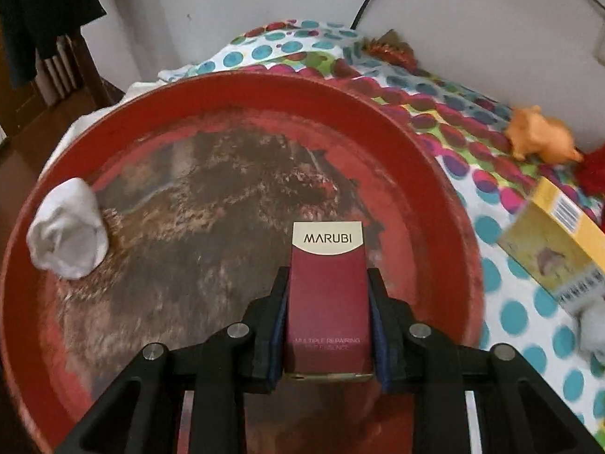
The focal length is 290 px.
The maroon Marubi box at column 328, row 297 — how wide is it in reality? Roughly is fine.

My estimate is 3 cm.

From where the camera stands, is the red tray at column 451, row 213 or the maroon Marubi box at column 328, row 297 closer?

The maroon Marubi box is closest.

